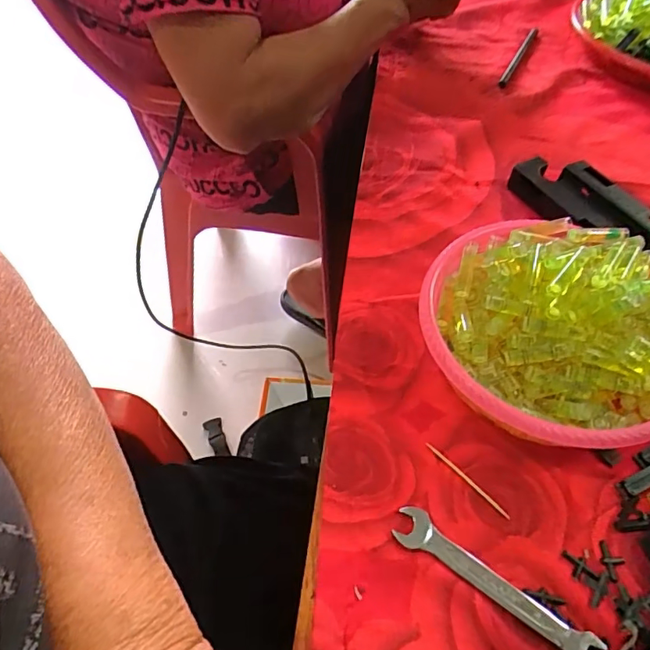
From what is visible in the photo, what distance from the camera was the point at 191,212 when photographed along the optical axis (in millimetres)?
728

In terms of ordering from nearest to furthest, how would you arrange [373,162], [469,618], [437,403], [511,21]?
[469,618]
[437,403]
[373,162]
[511,21]

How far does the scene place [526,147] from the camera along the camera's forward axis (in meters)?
0.515

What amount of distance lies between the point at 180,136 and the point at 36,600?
530 millimetres

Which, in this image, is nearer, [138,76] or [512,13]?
[138,76]

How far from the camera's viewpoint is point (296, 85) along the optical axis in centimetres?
49.9

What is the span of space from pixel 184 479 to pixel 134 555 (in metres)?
0.187

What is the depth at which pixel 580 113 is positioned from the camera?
1.797 feet

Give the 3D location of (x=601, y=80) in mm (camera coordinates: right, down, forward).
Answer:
(312, -275, 581)

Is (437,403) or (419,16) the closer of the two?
(437,403)

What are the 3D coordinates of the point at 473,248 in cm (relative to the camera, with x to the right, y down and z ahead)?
(10.5, -5.4, 36.5)

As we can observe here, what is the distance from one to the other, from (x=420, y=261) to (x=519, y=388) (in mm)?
138

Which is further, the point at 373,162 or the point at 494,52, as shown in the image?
the point at 494,52

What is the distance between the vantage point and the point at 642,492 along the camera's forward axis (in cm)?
30.8

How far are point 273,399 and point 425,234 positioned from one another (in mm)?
398

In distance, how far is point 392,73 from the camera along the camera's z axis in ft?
1.935

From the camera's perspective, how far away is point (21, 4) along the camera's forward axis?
7.189 ft

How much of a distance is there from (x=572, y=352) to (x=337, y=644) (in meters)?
0.214

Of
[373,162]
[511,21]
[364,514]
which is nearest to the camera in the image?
[364,514]

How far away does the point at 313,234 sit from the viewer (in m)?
0.723

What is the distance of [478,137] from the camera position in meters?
0.510

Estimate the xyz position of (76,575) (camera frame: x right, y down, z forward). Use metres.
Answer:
(-0.094, 0.095, 0.196)

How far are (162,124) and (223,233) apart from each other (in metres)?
0.483
